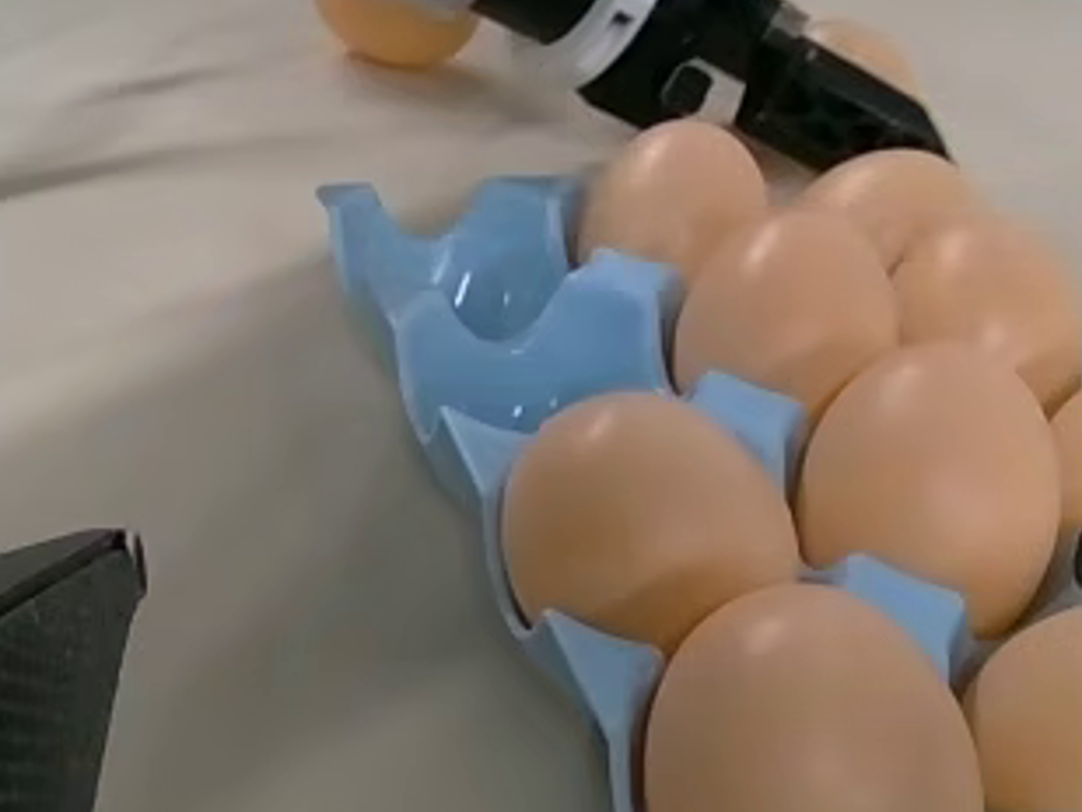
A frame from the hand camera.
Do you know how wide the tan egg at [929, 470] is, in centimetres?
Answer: 4.1 cm.
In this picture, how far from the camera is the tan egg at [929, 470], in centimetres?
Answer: 22.2 cm.
